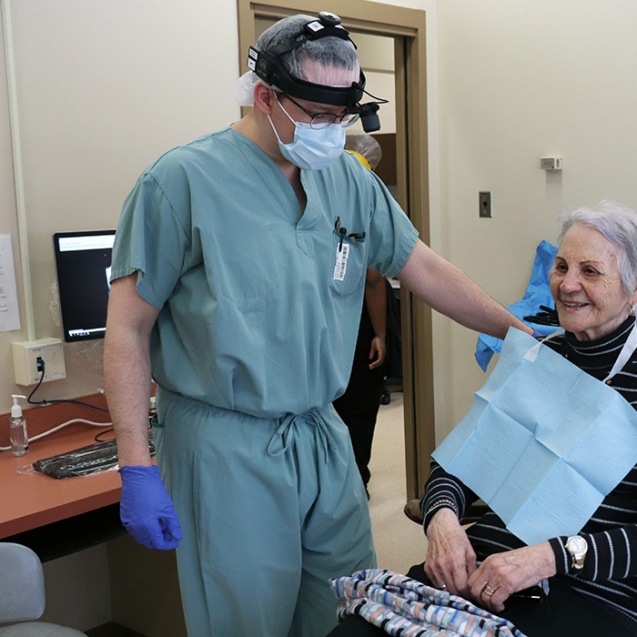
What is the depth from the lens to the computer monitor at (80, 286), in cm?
236.9
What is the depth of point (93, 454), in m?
2.162
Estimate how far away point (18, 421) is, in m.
2.252
